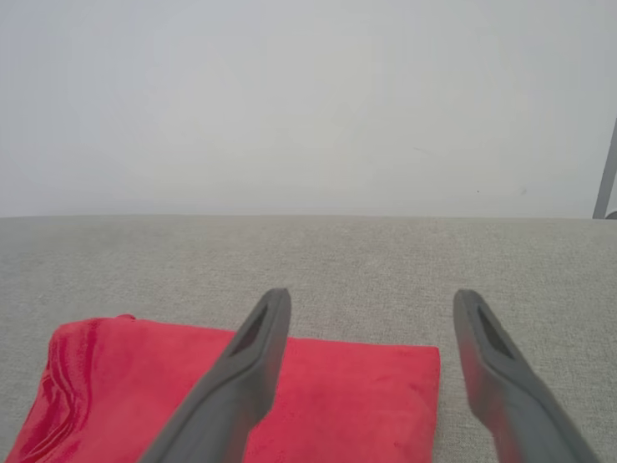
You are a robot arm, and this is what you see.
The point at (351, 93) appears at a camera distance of 563 mm.
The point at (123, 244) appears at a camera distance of 458 mm.
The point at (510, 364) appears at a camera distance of 77 mm.
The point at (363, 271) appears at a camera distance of 336 mm.
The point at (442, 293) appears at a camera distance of 294 mm.
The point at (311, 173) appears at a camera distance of 639 mm.
